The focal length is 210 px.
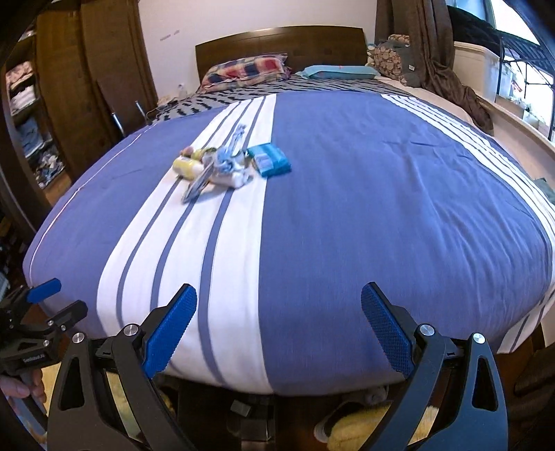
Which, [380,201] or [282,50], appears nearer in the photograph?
[380,201]

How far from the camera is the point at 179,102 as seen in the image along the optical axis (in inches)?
62.28

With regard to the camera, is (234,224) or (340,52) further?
(340,52)

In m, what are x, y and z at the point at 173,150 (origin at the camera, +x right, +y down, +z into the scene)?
(-0.248, -0.188, 0.447)

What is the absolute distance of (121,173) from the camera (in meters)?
0.42

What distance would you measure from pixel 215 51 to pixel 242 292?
2034mm

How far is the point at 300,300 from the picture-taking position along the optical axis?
0.496 ft

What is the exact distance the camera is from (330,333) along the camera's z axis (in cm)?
14.0

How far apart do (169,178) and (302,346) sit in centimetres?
33.6

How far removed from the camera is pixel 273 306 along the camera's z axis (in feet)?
0.50

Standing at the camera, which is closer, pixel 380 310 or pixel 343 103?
pixel 380 310

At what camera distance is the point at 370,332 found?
13.5 cm

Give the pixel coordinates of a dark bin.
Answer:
(250, 413)

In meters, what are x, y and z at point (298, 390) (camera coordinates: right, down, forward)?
(0.020, 0.145, 0.150)

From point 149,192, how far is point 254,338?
0.961 feet

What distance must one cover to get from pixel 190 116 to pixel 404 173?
2.733 feet

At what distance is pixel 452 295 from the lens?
130mm

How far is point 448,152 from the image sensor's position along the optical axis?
0.995 ft
